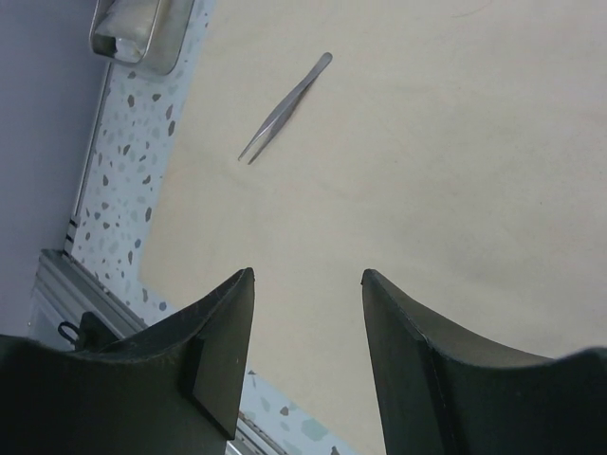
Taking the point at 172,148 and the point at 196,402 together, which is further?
the point at 172,148

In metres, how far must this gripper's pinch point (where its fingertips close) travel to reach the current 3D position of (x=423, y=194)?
0.174

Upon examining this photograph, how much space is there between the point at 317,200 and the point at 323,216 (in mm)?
17

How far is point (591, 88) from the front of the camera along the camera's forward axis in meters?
0.234

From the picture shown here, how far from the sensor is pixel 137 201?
0.514 m

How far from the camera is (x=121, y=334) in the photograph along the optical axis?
50.8 centimetres

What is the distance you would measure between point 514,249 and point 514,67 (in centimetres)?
12.7

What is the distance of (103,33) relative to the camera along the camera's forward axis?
0.494m

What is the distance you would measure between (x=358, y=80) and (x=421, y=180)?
0.109m

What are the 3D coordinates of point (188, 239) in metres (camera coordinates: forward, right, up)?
(0.445, -0.147, -0.007)

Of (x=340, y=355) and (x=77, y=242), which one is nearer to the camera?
(x=340, y=355)

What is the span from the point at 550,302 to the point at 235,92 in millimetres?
356

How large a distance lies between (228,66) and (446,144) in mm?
268

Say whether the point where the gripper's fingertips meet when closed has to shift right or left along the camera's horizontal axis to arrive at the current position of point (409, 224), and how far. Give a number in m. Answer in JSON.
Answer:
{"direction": "right", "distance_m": 0.079}

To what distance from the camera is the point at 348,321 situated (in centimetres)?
32.2

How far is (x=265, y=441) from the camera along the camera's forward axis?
14.61 inches

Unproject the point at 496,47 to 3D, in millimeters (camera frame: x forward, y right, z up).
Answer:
(266, 134, 134)

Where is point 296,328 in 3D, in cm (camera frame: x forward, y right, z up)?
(35.3, -1.4, -9.0)

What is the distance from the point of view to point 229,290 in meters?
0.116

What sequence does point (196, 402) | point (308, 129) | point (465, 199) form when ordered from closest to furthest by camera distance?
1. point (196, 402)
2. point (465, 199)
3. point (308, 129)

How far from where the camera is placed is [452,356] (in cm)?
6.3

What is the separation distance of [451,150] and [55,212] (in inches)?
26.62

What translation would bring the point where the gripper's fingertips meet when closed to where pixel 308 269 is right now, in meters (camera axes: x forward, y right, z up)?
(0.198, -0.001, -0.016)

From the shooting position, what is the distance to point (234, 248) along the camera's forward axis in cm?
40.1

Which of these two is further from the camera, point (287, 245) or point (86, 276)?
point (86, 276)

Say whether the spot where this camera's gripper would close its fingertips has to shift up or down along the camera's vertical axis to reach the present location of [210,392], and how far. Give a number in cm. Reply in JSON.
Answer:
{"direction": "down", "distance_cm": 1.9}

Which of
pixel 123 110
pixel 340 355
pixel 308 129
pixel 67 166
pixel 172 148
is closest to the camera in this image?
pixel 340 355
